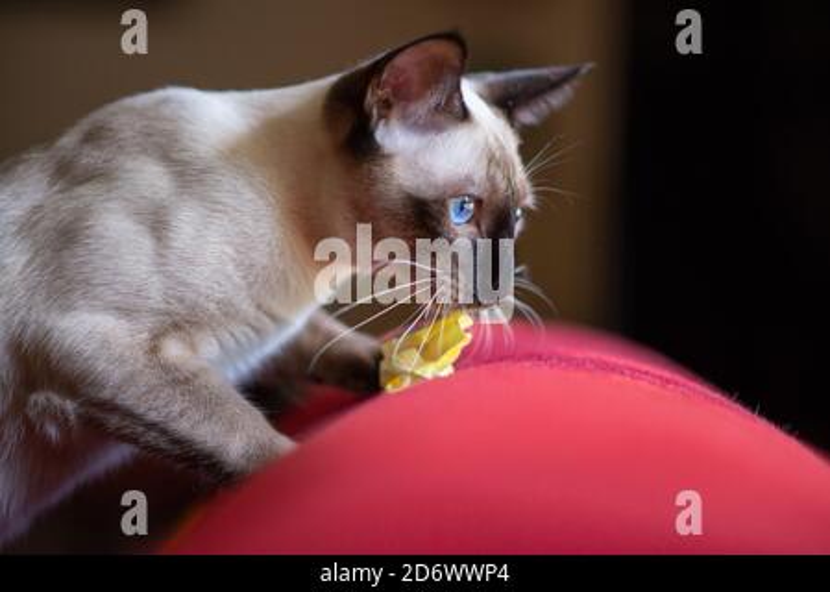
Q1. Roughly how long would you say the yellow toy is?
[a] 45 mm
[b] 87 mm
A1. a

